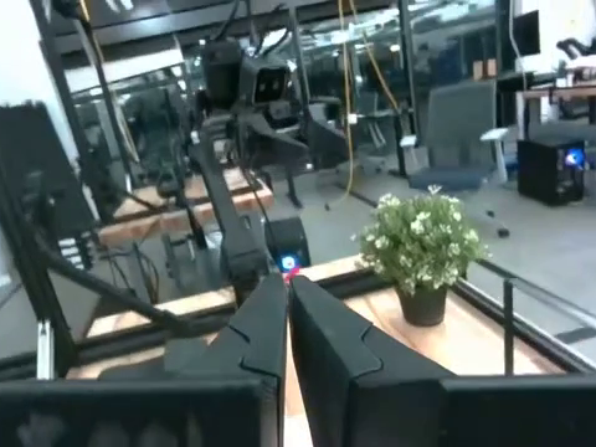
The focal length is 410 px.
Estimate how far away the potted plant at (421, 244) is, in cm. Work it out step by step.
Actual span ≈ 15.7 cm
Edges: (394, 284), (453, 198)
Span in pixels = √((453 − 394)² + (284 − 198)²) = 104 px
Depth = focal length × actual span ÷ span in pixels = 410 × 15.7 ÷ 104 = 61.9 cm
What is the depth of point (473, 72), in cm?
429.4
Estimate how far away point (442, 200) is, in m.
0.61
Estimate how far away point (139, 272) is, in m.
1.89
